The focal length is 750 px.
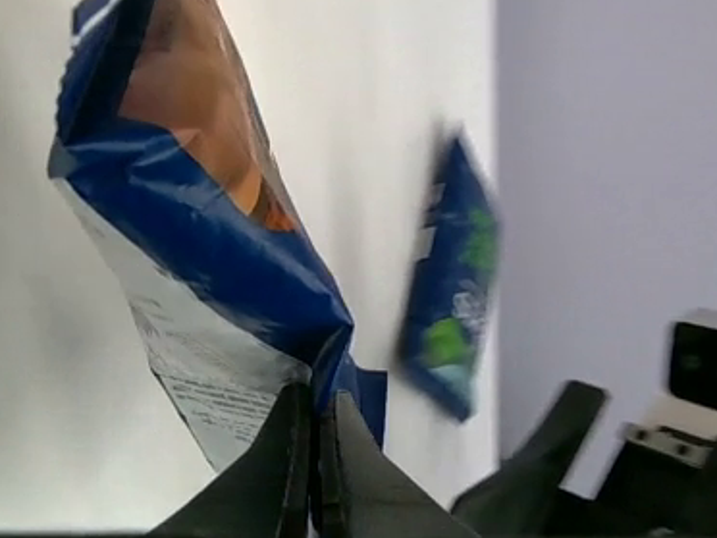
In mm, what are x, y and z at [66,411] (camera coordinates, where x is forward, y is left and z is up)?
(258, 103, -50)

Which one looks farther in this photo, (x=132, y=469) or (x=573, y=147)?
(x=573, y=147)

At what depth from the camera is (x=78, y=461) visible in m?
0.262

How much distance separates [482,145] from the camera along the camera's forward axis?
66.9 centimetres

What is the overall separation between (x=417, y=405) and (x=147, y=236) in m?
0.443

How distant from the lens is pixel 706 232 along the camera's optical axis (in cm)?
69.6

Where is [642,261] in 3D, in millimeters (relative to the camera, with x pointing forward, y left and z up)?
(723, -269, 7)

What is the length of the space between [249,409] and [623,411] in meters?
0.664

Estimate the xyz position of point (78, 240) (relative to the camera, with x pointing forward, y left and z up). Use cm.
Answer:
(26.5, 10.0, 1.0)

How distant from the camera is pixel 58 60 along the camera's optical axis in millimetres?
259

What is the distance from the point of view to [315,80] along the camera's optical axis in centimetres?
41.3

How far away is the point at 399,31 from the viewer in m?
0.512

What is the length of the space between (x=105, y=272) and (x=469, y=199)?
13.58 inches

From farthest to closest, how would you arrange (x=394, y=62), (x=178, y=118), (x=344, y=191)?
(x=394, y=62)
(x=344, y=191)
(x=178, y=118)

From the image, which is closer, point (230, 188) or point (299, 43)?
point (230, 188)

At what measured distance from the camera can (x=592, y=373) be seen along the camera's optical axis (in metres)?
0.750

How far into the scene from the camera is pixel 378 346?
18.95 inches

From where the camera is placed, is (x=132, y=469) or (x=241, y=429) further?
(x=132, y=469)

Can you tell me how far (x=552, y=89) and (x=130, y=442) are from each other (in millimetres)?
593

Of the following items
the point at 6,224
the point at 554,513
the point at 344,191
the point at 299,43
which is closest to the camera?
the point at 6,224

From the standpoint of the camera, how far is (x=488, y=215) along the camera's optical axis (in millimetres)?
596

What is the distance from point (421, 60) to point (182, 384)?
0.440 meters
